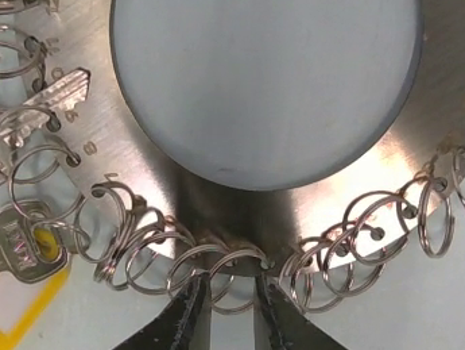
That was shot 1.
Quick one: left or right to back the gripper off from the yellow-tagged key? right
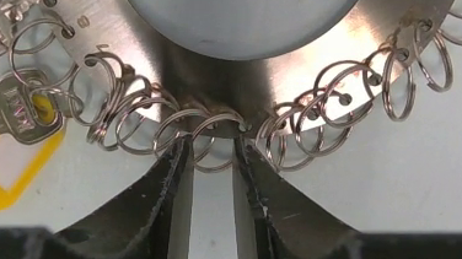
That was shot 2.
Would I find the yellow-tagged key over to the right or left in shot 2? left
